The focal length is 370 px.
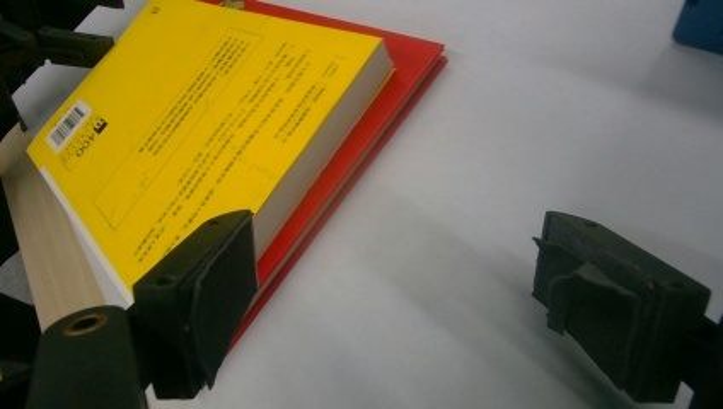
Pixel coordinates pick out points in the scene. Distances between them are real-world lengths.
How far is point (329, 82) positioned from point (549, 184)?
0.092 m

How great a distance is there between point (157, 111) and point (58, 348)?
0.172 m

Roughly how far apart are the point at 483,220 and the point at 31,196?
37.8 centimetres

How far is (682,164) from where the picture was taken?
113 mm

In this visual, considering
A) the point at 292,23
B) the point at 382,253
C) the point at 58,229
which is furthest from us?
the point at 58,229

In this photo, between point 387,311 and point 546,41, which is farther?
point 546,41

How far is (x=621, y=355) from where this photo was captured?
65 millimetres

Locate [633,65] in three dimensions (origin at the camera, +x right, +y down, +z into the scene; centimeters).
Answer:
(9.8, -5.0, 13.3)

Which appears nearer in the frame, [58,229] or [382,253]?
[382,253]

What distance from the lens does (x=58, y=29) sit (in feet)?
0.823

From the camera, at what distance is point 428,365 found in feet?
0.389

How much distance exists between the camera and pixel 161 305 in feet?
0.205

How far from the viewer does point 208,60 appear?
7.80 inches

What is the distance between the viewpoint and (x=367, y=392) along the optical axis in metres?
0.123

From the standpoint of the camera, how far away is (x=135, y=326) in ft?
0.211

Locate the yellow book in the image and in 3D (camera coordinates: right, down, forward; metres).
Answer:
(214, 128), at (-0.068, -0.035, 0.171)

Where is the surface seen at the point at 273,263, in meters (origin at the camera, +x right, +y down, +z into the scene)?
(-0.035, 0.023, 0.149)

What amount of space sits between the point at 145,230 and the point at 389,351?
117mm

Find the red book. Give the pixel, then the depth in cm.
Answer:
[375, 111], 15.8 cm
